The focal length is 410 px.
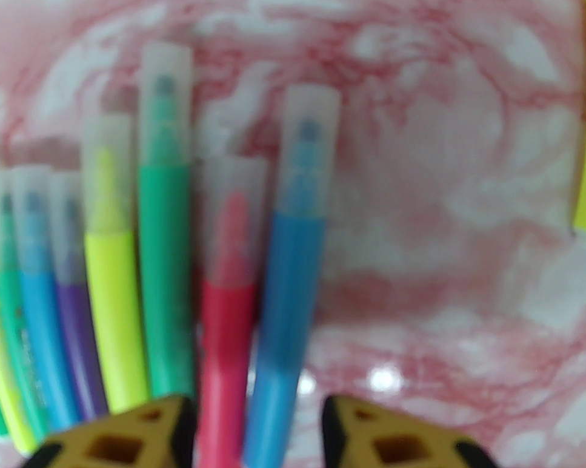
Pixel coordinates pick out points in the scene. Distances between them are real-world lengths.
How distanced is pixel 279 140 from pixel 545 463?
19.1 centimetres

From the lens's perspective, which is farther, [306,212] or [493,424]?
[493,424]

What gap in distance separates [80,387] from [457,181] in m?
0.143

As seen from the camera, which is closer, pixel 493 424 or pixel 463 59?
pixel 463 59

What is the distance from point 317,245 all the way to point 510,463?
0.140m

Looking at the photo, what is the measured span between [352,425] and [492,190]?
8.4 centimetres

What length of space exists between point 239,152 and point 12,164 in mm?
87

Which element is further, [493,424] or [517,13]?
[493,424]

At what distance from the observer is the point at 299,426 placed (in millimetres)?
134

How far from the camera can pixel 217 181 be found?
4.68 inches

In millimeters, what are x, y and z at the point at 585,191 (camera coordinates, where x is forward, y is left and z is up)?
(108, -101, 13)

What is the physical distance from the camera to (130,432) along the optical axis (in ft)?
0.216

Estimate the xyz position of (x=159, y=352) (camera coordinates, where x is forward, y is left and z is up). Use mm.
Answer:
(116, 40, -37)

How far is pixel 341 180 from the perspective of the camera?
0.118 m

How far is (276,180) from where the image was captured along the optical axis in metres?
0.118

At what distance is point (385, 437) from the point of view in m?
0.071

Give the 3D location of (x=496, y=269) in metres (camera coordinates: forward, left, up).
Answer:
(0.121, -0.068, -0.012)

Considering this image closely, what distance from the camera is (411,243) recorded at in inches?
4.75

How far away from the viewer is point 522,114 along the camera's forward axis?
11.2cm

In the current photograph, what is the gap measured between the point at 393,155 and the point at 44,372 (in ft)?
0.458

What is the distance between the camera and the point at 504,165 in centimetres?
11.5
